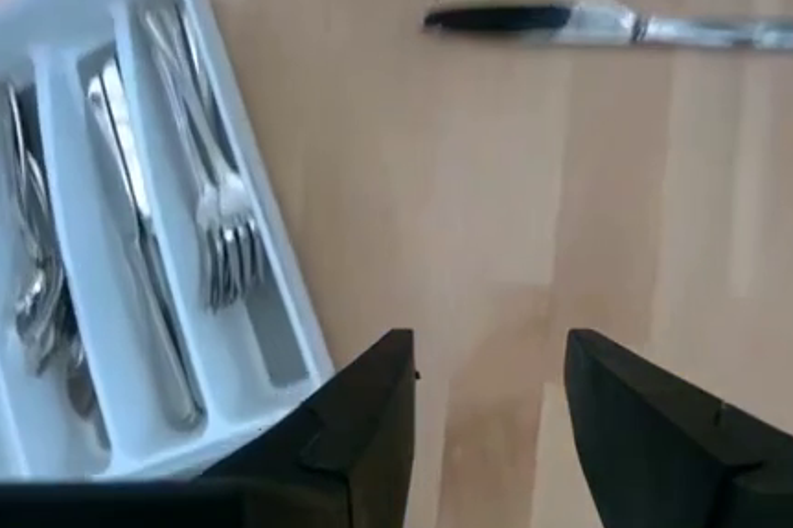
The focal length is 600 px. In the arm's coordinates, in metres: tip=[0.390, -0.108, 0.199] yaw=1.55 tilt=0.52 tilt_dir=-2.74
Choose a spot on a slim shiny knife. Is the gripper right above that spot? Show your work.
Slim shiny knife: pixel (587, 21)
Where the gripper would land: (549, 341)
Offset right in the image: about 0.023 m
Offset up in the image: about 0.163 m
Image right, in the arm's axes = (cos(yaw), sin(yaw)) = (cos(1.55), sin(1.55)) = (0.021, 1.000)
Image up, in the arm's axes = (-sin(yaw), cos(yaw)) = (-1.000, 0.021)
Move = offset right * image right + offset up * image up = 0.023 * (0.021, 1.000) + 0.163 * (-1.000, 0.021) = (-0.163, 0.026) m
Target = tip + move = (0.390, -0.108) + (-0.163, 0.026) = (0.227, -0.082) m
Distance to move = sqrt((-0.163)^2 + 0.026^2) = 0.165 m
Lined up (within 0.02 m)? 0.165 >= 0.02, so no
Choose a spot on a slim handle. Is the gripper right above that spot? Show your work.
Slim handle: pixel (782, 34)
Where the gripper would land: (549, 341)
Offset right in the image: about 0.114 m
Offset up in the image: about 0.148 m
Image right, in the arm's axes = (cos(yaw), sin(yaw)) = (cos(1.55), sin(1.55)) = (0.021, 1.000)
Image up, in the arm's axes = (-sin(yaw), cos(yaw)) = (-1.000, 0.021)
Move = offset right * image right + offset up * image up = 0.114 * (0.021, 1.000) + 0.148 * (-1.000, 0.021) = (-0.146, 0.117) m
Target = tip + move = (0.390, -0.108) + (-0.146, 0.117) = (0.244, 0.009) m
Distance to move = sqrt((-0.146)^2 + 0.117^2) = 0.187 m
Lined up (within 0.02 m)? 0.187 >= 0.02, so no
